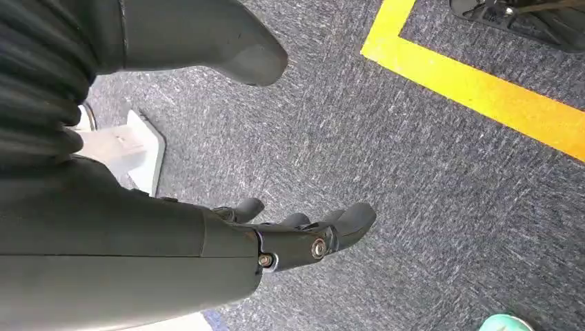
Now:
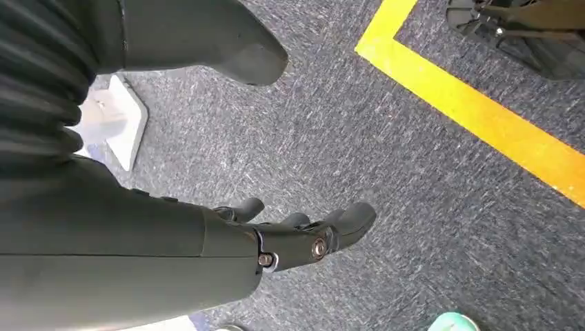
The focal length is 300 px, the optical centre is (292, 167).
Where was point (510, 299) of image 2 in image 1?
[564, 294]
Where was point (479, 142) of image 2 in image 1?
[503, 128]
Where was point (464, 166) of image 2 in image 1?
[491, 155]
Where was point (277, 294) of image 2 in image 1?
[309, 310]
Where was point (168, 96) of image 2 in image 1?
[183, 124]
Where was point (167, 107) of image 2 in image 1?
[182, 134]
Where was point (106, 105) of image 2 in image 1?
[125, 139]
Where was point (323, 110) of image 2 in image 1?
[335, 117]
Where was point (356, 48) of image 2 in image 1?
[361, 51]
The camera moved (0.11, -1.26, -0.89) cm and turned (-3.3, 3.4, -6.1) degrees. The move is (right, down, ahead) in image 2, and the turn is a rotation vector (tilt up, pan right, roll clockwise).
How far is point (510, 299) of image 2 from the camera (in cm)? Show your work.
In image 1: (564, 294)
Lens distortion: small
With the camera's turn undone = (564, 294) rotated by (3.3, -3.4, 6.1) degrees = (515, 294)
Parallax in x = 515 - 510 = 5 px, too small to triangulate
Depth by eye: about 52.3 cm
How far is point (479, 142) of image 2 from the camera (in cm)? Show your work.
In image 1: (503, 128)
Lens distortion: small
With the camera's turn undone = (503, 128) rotated by (3.3, -3.4, 6.1) degrees = (482, 133)
Parallax in y = 133 - 142 = -9 px, too small to triangulate
Depth by eye: about 51.6 cm
